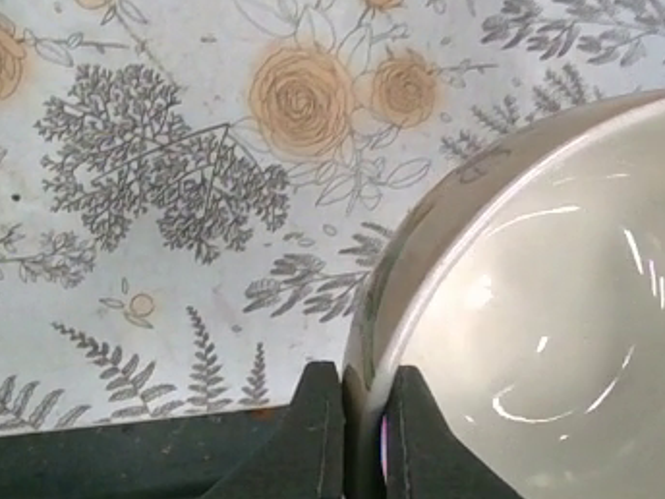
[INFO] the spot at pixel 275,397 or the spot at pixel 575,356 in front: the spot at pixel 575,356
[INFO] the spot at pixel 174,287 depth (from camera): 0.282 m
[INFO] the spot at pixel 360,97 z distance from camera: 0.308 m
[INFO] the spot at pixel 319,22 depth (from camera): 0.302 m
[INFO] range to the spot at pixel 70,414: 0.269 m
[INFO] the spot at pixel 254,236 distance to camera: 0.293 m
